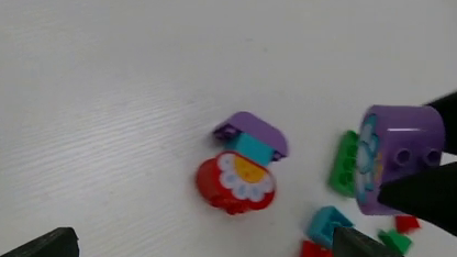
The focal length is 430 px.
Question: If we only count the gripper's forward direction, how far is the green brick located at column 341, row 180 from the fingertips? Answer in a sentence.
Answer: The remaining forward travel before the fingers are even with the green brick located at column 341, row 180 is 19.4 centimetres.

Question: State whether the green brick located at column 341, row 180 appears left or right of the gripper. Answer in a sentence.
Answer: In this image, the green brick located at column 341, row 180 sits on the gripper's right.

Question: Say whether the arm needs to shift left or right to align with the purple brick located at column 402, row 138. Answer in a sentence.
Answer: To line up with the purple brick located at column 402, row 138, the gripper must shift right.

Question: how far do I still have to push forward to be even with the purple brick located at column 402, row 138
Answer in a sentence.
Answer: In the pointing direction, the distance still to close between the jaws and the purple brick located at column 402, row 138 is 7.9 centimetres.

